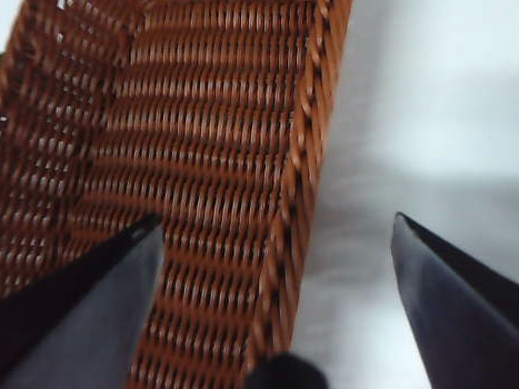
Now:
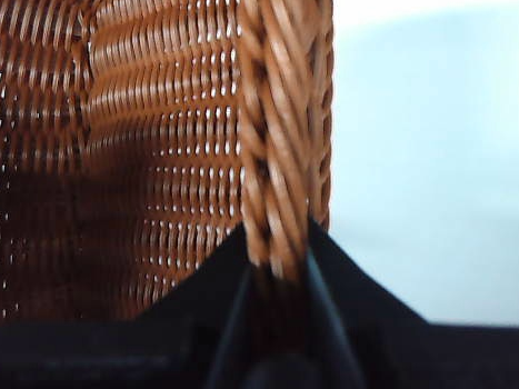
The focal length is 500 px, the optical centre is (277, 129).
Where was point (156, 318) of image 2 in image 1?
on the gripper
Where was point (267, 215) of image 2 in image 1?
moved
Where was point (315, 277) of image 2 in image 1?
on the gripper
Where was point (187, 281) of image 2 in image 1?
on the gripper
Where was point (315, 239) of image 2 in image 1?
on the gripper
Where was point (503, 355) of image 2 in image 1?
on the gripper
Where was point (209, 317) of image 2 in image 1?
on the gripper
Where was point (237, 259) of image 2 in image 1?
on the gripper
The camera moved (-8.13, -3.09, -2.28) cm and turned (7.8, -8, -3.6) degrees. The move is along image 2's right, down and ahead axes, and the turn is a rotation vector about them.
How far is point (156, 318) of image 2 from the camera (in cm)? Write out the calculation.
Match in image 1: it moves with the camera, so can't triangulate
Depth ≈ 8.0 cm
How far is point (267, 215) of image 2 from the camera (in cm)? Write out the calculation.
Match in image 1: it moved, so can't triangulate
Depth ≈ 10.7 cm
